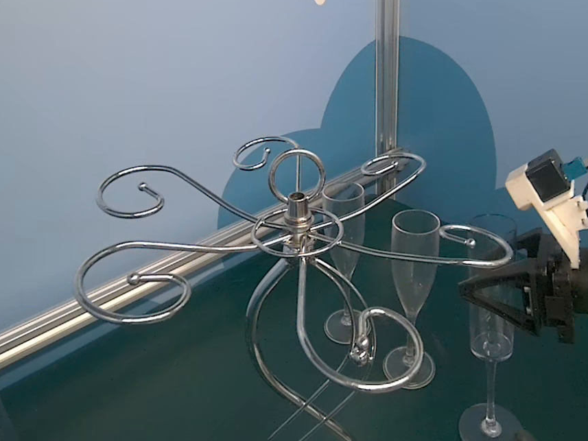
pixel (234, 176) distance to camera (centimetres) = 79
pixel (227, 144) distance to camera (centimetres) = 76
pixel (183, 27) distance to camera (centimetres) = 65
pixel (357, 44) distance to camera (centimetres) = 87
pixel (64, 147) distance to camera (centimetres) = 61
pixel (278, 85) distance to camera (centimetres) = 78
